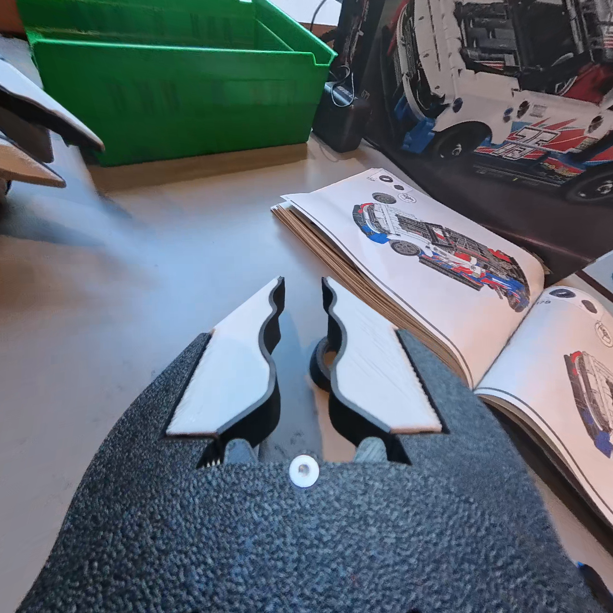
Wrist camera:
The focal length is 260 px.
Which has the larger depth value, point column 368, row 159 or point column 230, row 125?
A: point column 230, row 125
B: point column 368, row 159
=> B
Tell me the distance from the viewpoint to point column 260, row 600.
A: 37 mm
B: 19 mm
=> A
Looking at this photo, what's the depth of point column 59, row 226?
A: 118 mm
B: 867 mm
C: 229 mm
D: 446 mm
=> C
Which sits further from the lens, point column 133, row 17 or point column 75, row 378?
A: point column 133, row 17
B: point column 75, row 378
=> A
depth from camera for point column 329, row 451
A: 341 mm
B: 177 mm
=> B
